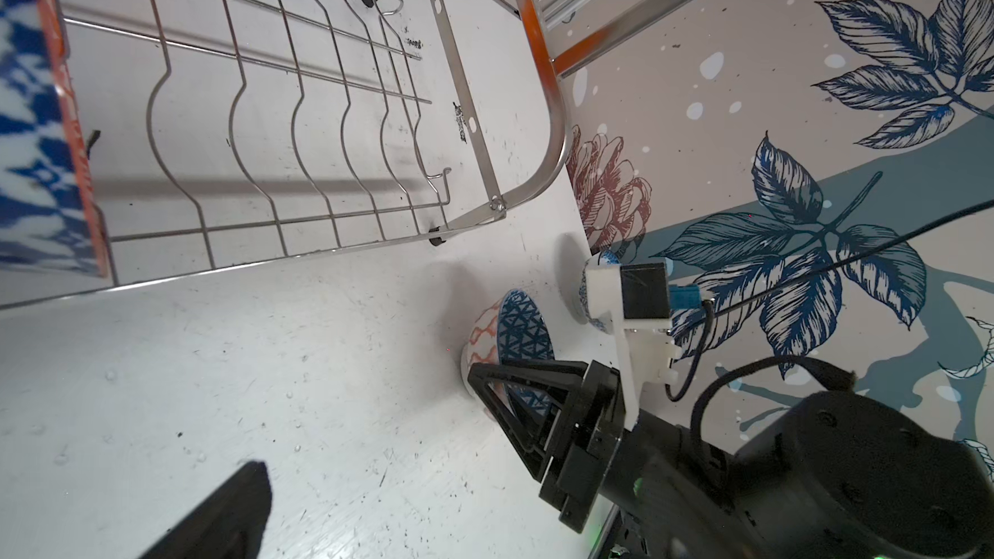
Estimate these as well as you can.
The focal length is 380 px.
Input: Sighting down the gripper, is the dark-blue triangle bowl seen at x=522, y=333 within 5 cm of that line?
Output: no
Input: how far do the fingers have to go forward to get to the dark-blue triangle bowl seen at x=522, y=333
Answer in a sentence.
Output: To be level with the dark-blue triangle bowl seen at x=522, y=333, the gripper must still advance 0.188 m.
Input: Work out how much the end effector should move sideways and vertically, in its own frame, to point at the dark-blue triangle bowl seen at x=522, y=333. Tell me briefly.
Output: Move the gripper 0.059 m right and 0.100 m down.
